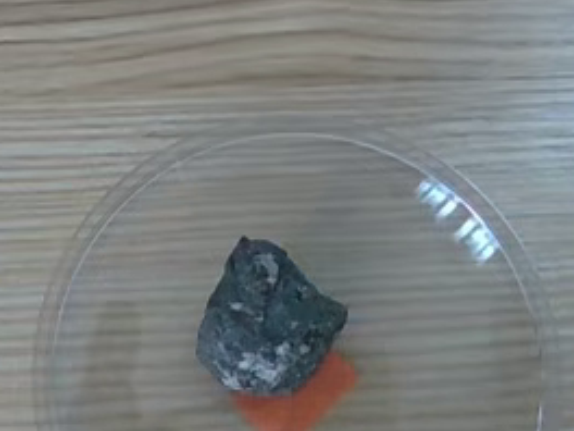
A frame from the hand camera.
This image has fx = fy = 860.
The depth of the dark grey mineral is six inches.
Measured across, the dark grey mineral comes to one inch.
